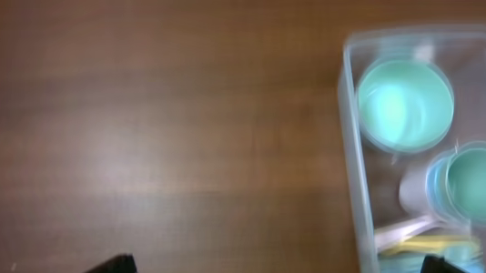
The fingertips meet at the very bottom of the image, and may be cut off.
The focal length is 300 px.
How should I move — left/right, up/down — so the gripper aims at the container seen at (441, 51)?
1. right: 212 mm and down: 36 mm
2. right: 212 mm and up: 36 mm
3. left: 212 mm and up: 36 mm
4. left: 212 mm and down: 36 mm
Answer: 2. right: 212 mm and up: 36 mm
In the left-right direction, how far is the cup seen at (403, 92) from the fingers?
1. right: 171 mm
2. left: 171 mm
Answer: 1. right: 171 mm
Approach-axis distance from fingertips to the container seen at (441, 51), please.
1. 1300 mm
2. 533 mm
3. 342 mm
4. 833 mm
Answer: 3. 342 mm
